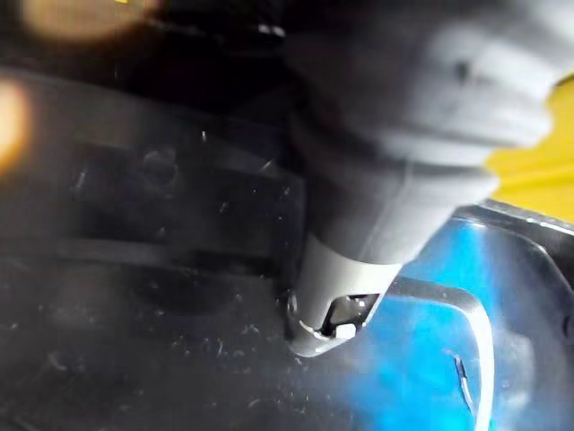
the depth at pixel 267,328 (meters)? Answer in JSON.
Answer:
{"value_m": 0.106}
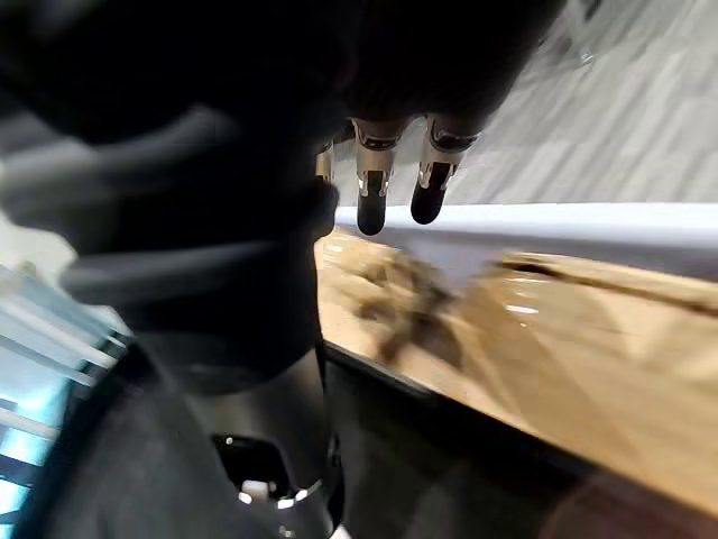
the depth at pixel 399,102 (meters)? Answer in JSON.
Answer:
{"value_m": 0.089}
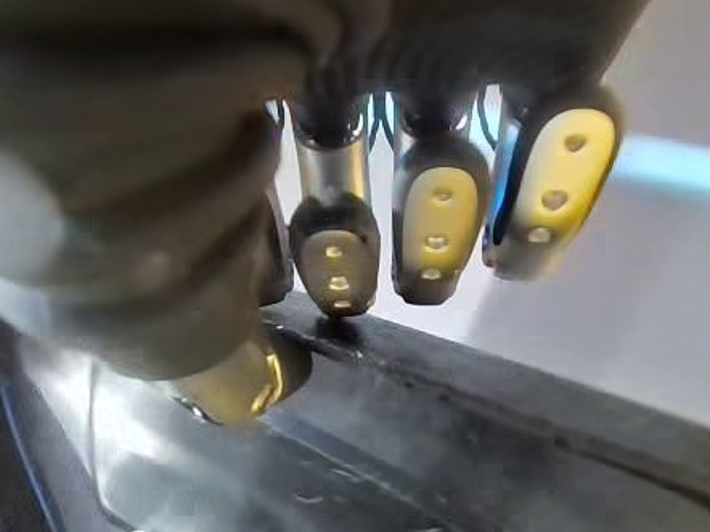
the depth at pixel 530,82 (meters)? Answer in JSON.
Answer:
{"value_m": 0.075}
